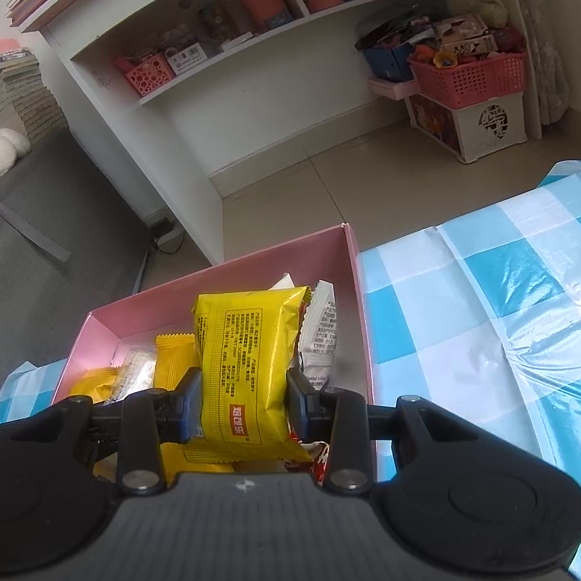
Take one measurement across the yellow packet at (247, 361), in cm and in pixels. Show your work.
True span: about 6.8 cm
Edges: (247, 292), (247, 460)
Apparent span = 460 - 292 = 168 px
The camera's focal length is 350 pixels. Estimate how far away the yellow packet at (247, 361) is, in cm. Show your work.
Distance from the camera = focal length * true span / apparent span = 350 * 6.8 / 168 = 14.2 cm
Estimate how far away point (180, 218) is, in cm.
78.6
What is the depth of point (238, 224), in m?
1.02
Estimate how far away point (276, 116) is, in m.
1.02
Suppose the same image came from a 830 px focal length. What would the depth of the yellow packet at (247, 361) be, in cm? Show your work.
Distance from the camera = focal length * true span / apparent span = 830 * 6.8 / 168 = 33.6 cm
